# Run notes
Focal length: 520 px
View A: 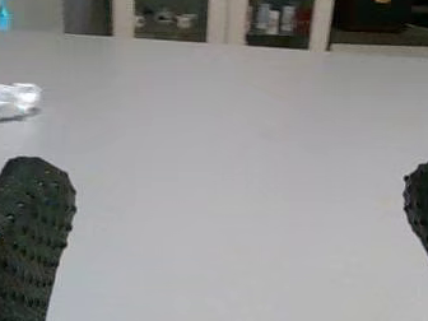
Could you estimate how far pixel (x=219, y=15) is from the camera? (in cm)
141.5 centimeters
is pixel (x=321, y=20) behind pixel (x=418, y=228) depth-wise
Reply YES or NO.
YES
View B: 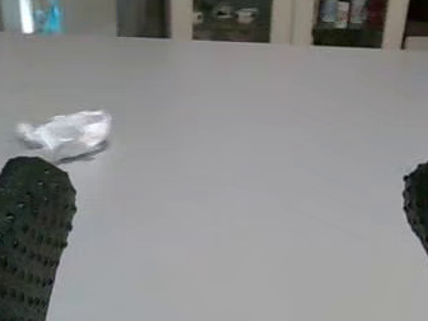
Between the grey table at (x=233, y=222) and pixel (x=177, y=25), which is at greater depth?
pixel (x=177, y=25)
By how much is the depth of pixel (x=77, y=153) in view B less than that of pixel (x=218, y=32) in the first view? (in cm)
106.4 centimeters
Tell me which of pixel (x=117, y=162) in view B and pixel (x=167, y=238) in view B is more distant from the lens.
pixel (x=117, y=162) in view B
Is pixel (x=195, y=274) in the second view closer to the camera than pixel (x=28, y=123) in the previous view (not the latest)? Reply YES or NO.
YES
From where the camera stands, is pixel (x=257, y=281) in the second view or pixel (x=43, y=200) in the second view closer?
pixel (x=43, y=200) in the second view
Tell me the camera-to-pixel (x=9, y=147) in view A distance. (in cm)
39.8 centimeters
